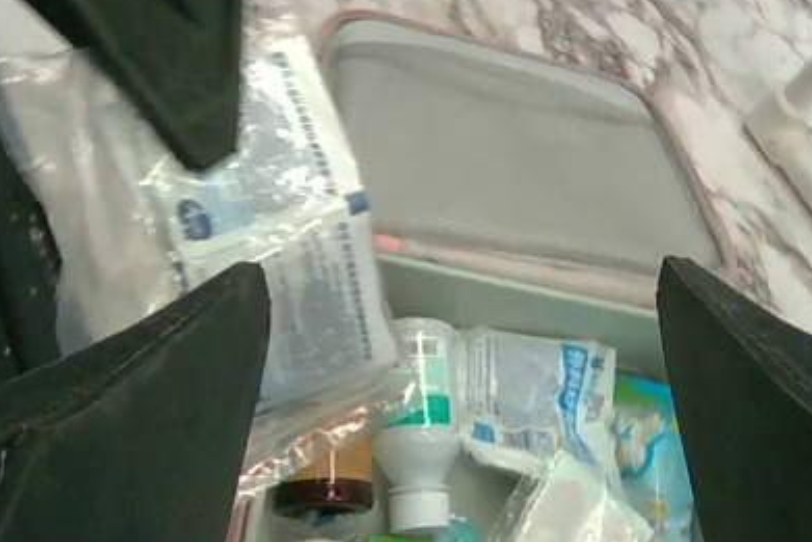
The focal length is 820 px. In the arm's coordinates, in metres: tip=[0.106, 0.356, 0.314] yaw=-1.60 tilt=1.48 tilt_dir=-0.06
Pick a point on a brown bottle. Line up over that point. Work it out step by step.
Brown bottle: at (333, 484)
Where the gripper would land: (342, 433)
Gap right in the picture ≈ 0.026 m
Gap up in the picture ≈ 0.023 m (measured in the arm's xy plane; from this camera angle, the point appears below the landing spot)
Picture right, in the arm's axes = (cos(yaw), sin(yaw)) = (cos(-1.60), sin(-1.60)) = (-0.029, -1.000)
Picture up, in the arm's axes = (-sin(yaw), cos(yaw)) = (1.000, -0.029)
Move = gap right × picture right + gap up × picture up = 0.026 × (-0.029, -1.000) + 0.023 × (1.000, -0.029) = (0.022, -0.027) m
Target = tip + move = (0.106, 0.356) + (0.022, -0.027) = (0.128, 0.329) m
Distance to move = √(0.022² + (-0.027)²) = 0.035 m
Lined up before moving (within 0.02 m)? 0.035 ≥ 0.02, so no
